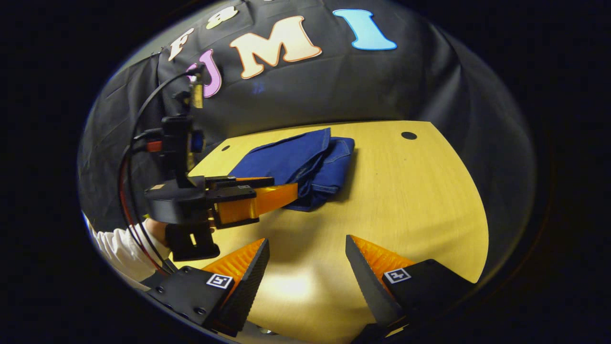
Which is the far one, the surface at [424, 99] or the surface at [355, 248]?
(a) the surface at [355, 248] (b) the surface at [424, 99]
b
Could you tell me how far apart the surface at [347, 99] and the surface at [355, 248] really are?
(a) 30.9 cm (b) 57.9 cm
b
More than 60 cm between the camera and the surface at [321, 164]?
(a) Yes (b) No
b
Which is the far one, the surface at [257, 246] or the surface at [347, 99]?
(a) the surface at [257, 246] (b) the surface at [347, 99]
b
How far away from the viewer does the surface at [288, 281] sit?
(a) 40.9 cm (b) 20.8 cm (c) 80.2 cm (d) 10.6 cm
b
